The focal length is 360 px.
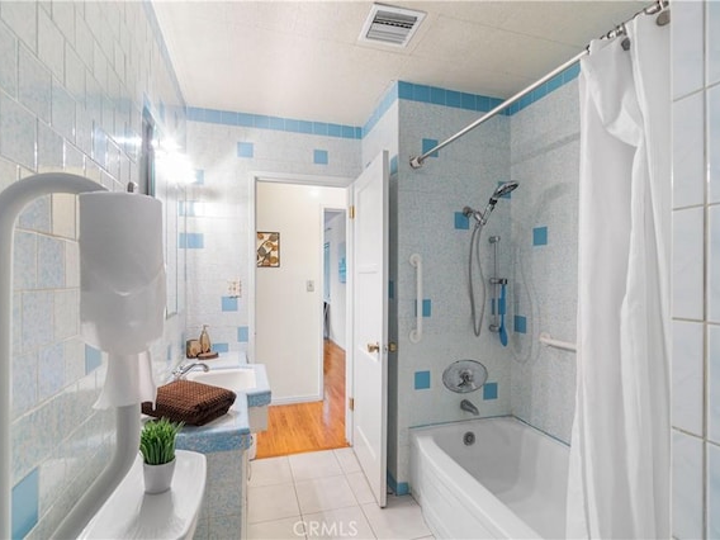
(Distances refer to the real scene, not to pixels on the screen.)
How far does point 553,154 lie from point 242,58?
174cm

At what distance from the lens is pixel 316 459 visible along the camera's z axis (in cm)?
248

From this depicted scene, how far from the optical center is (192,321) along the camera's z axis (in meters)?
2.47

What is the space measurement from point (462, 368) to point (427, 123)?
149cm

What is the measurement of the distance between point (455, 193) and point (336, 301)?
14.9 ft

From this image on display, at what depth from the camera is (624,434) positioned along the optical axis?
857 mm

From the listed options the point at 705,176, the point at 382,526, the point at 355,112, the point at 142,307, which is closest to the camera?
the point at 142,307

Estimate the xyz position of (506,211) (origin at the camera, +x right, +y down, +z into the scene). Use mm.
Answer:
(922, -370, 2287)

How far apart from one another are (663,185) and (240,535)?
1.55 m

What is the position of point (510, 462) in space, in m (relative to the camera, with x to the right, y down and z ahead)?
(0.87, 1.11, 2.09)

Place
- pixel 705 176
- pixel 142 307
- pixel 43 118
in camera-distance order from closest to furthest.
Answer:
1. pixel 142 307
2. pixel 705 176
3. pixel 43 118

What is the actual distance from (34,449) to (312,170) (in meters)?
2.27

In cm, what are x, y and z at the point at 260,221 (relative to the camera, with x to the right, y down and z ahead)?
(-96, -47, 348)

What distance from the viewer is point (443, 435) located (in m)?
2.07

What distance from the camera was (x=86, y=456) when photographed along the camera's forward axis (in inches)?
35.2

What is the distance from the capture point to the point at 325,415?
324 cm

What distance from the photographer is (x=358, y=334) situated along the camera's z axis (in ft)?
8.23

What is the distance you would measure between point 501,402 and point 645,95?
1.93 metres

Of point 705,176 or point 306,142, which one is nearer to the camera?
point 705,176

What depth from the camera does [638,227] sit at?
0.82m

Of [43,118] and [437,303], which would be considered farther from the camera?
[437,303]

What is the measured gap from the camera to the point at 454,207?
219cm

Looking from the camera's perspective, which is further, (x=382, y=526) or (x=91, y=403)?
(x=382, y=526)
